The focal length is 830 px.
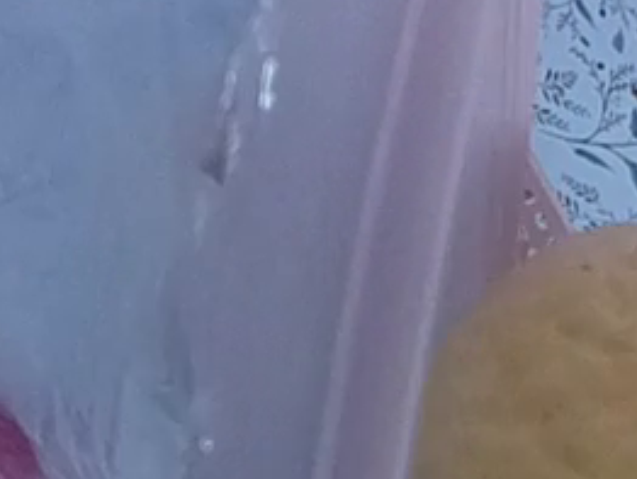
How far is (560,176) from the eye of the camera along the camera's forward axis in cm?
55.7

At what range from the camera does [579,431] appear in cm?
6.7

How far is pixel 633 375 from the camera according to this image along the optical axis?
69mm

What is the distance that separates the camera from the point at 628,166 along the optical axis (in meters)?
0.598

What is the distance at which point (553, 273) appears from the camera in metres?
0.084

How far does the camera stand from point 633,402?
6.7 cm

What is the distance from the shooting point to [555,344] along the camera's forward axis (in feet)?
0.248
